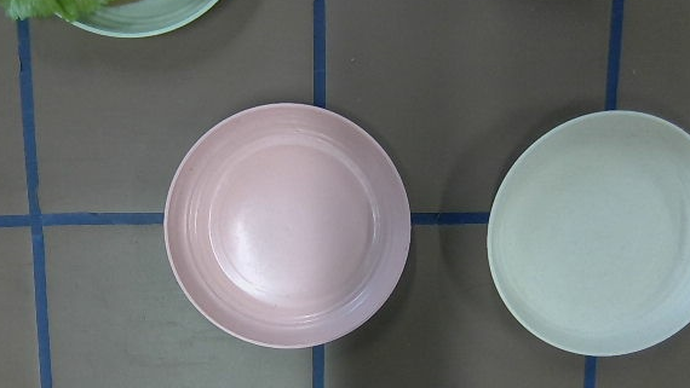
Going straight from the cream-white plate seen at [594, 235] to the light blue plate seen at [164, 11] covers 40.2 cm.
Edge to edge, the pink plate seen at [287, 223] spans 20.1 cm.
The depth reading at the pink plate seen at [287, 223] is 48.1 cm.
